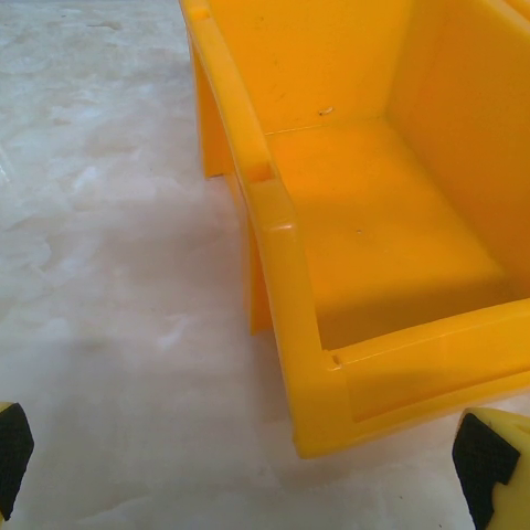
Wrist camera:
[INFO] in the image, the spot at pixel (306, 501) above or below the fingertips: below
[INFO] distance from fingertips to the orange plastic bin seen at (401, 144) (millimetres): 195
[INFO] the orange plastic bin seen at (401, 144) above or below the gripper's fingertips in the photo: above
